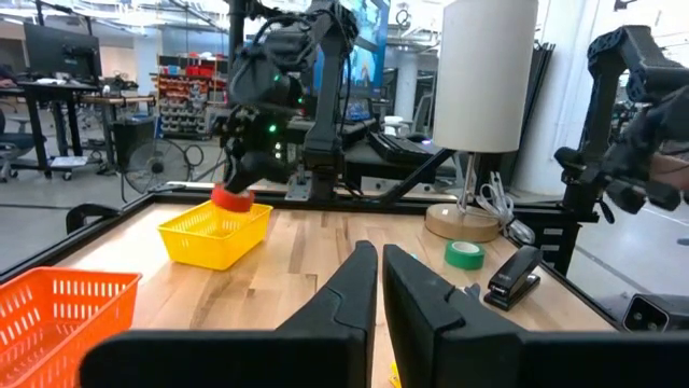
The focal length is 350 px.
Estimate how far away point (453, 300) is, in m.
0.07
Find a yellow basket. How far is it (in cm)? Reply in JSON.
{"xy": [197, 240], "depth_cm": 46.5}
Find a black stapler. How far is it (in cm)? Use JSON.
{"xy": [512, 281], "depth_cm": 42.7}
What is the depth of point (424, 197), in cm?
77.5
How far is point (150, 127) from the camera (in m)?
3.11
